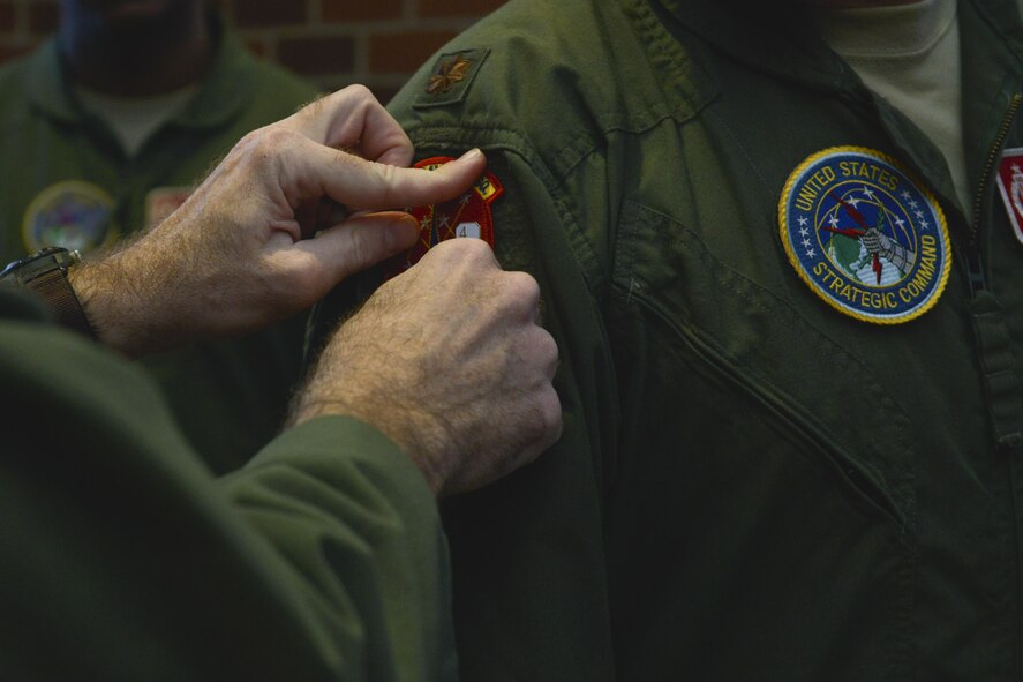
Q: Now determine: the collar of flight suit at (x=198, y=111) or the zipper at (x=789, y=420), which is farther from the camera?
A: The collar of flight suit
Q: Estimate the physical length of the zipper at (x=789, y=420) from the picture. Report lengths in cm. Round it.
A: 16 cm
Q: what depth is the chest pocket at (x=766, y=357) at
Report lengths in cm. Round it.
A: 92 cm
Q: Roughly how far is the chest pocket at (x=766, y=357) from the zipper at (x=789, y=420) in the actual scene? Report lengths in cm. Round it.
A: 3 cm
